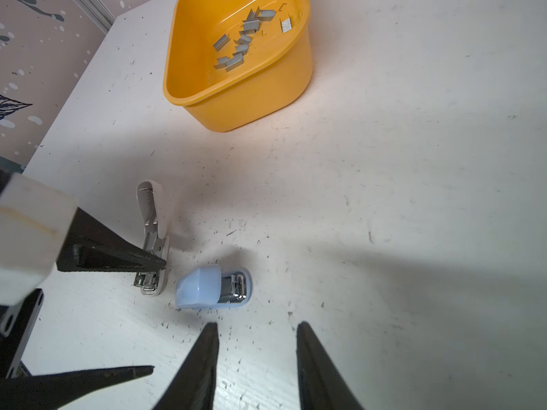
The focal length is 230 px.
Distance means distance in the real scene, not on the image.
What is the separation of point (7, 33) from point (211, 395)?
0.841m

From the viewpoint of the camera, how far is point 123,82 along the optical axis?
17.40 inches

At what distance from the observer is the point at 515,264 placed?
0.472 ft

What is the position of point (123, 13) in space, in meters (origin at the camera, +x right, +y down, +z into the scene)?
(-0.430, -0.513, 0.617)

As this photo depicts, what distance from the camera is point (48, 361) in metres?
0.251

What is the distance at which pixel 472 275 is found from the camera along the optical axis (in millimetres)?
149

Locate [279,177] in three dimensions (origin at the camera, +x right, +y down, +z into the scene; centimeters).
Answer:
(0.5, -2.5, 22.3)

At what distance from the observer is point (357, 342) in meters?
0.156

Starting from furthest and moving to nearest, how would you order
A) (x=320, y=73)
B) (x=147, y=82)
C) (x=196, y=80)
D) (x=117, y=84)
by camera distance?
1. (x=117, y=84)
2. (x=147, y=82)
3. (x=196, y=80)
4. (x=320, y=73)

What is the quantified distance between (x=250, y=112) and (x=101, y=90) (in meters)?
0.446

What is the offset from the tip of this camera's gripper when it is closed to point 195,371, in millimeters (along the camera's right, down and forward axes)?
(-15, -3, -28)

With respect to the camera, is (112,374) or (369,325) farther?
(369,325)

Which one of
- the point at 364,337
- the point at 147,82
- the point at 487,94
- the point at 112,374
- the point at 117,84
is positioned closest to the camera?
the point at 112,374

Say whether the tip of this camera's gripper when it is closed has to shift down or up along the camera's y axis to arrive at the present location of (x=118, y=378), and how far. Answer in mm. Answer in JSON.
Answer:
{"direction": "down", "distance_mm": 43}

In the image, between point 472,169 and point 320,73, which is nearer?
point 472,169

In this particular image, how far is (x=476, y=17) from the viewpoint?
0.209 meters

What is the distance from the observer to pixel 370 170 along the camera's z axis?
0.637ft

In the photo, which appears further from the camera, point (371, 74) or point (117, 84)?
point (117, 84)

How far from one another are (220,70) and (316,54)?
0.449ft

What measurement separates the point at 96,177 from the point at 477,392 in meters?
0.471

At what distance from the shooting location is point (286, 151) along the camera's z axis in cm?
23.1

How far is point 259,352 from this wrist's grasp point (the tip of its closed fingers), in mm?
97

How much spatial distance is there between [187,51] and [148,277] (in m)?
0.270

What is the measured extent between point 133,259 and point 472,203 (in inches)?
9.34

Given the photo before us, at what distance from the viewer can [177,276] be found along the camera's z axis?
0.226 meters

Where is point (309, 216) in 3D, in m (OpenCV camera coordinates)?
(0.030, 0.009, 0.199)

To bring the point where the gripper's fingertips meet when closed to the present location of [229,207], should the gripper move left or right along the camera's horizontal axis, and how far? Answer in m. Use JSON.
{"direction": "left", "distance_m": 0.037}
